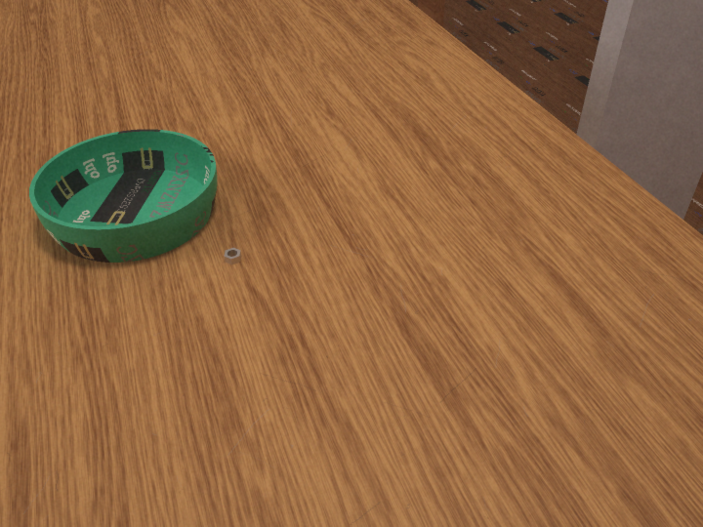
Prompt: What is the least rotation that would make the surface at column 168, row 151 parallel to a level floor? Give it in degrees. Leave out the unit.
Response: 80

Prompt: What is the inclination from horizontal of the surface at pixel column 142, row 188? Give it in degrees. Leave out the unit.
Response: 0

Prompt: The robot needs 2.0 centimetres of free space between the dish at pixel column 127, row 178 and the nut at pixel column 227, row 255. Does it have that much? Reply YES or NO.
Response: YES

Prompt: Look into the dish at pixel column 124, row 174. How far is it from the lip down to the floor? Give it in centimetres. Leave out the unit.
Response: 2.9

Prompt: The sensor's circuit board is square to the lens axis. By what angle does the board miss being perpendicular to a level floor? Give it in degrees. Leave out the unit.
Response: 41

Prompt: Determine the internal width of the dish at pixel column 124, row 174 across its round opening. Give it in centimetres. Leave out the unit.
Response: 11.2

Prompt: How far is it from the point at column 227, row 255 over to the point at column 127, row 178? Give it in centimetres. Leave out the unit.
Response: 12.4

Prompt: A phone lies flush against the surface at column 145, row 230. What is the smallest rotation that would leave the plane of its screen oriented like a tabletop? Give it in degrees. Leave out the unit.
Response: 87

